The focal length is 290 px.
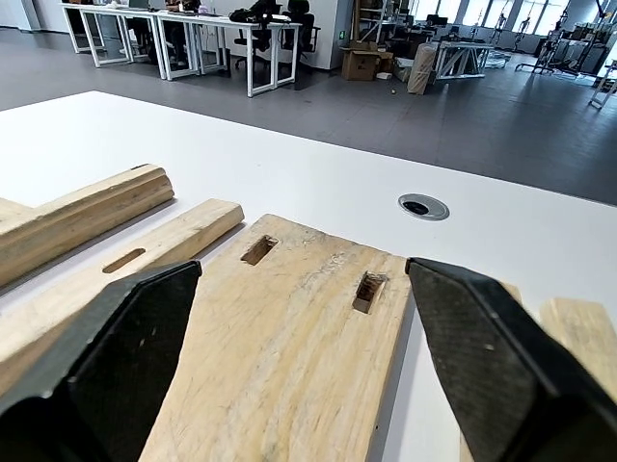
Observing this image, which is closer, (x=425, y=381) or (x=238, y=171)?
(x=425, y=381)

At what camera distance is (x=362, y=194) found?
1.171 feet

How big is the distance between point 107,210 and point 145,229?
0.109ft

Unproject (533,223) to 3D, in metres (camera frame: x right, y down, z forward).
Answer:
(0.260, -0.028, 0.335)

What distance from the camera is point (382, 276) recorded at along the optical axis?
21.1 cm

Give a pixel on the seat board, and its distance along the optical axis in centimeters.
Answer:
[289,338], 16.6 centimeters

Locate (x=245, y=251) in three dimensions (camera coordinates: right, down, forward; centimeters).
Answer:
(-4.7, 0.2, 22.2)

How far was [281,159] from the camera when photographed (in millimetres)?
420

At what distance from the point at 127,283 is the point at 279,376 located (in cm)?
10.1

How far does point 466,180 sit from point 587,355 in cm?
28.9

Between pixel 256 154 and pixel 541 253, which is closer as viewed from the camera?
pixel 541 253

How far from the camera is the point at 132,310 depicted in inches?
2.54

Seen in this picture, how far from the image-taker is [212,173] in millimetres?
370

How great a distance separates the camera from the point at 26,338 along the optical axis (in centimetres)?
15.8

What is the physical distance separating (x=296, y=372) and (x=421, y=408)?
0.078m

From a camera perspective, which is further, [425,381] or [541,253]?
[541,253]

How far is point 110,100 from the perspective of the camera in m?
0.575

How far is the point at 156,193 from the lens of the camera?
0.298 m
